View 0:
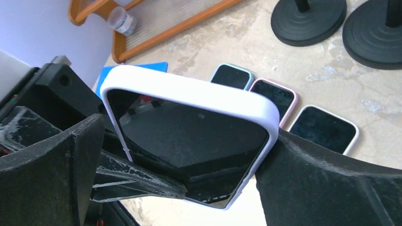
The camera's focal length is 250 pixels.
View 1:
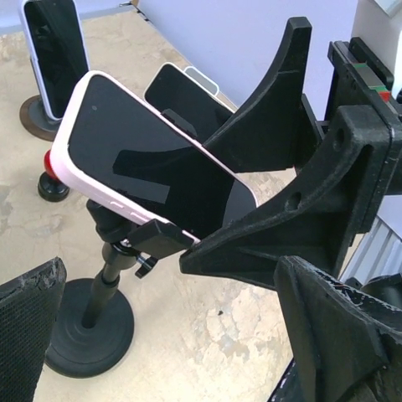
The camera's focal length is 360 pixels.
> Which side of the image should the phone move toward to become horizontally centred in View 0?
left
